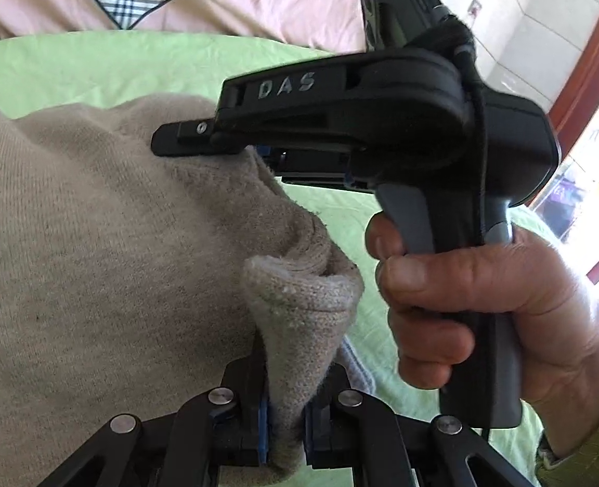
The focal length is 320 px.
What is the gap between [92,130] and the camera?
0.151 m

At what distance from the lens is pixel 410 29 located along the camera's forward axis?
0.328 ft

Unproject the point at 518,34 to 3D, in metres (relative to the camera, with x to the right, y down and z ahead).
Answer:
(1.232, -1.166, 1.185)

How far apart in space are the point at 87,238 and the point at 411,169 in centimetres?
13.8

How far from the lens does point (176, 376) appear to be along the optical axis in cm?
12.0

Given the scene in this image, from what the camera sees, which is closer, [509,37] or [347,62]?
[347,62]

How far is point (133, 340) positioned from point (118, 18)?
1.463 ft

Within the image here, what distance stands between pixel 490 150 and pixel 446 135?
17mm

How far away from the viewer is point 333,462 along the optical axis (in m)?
0.067

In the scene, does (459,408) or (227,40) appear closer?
(459,408)

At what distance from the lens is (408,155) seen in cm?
10.3

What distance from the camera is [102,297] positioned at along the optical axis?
117mm

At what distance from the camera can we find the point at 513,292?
95 mm

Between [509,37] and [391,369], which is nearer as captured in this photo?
[391,369]

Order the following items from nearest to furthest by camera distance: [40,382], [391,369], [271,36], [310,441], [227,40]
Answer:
[310,441], [40,382], [391,369], [227,40], [271,36]

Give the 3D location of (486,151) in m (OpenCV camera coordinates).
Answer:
(0.061, -0.030, 0.089)

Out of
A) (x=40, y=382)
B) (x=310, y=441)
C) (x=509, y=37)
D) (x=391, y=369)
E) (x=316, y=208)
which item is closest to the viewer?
(x=310, y=441)

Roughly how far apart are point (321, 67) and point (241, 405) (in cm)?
9.9

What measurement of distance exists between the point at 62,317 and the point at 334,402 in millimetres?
119

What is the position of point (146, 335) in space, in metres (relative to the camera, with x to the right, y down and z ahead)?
(-0.064, 0.038, 0.120)

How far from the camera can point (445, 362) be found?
11.3cm

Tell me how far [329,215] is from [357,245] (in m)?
0.037

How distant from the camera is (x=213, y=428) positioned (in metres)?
0.066
